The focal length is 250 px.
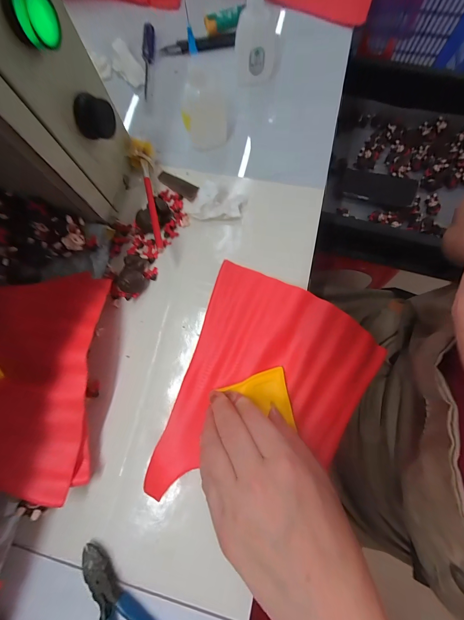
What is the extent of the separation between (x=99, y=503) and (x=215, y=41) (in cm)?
52.8

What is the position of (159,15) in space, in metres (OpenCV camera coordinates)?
(-0.096, -0.390, 0.337)

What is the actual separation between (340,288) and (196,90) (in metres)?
0.359

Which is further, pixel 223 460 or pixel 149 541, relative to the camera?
pixel 149 541

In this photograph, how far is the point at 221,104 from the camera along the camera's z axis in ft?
0.869

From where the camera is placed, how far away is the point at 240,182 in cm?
28.3

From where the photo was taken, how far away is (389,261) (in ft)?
1.783

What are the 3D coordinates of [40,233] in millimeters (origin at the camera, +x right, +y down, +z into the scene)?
(-189, -75, 251)

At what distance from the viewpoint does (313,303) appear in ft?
0.788

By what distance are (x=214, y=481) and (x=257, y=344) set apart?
0.376 feet

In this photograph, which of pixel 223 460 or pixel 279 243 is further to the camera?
pixel 279 243

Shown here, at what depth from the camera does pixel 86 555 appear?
0.690 ft

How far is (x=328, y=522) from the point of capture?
145 millimetres

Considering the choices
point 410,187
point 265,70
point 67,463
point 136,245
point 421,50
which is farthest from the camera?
point 421,50

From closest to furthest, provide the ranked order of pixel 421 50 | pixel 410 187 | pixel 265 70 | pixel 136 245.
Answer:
pixel 136 245 < pixel 265 70 < pixel 410 187 < pixel 421 50

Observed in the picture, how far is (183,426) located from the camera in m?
0.224

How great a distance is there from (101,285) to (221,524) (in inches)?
8.50

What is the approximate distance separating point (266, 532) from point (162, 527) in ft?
0.418

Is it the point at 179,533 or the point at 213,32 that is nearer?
the point at 179,533

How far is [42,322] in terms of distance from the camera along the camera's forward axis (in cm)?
21.8

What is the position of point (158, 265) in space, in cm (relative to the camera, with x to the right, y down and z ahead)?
(-7.8, -4.7, 27.1)

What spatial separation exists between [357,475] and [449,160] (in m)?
0.692

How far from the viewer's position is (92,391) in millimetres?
243
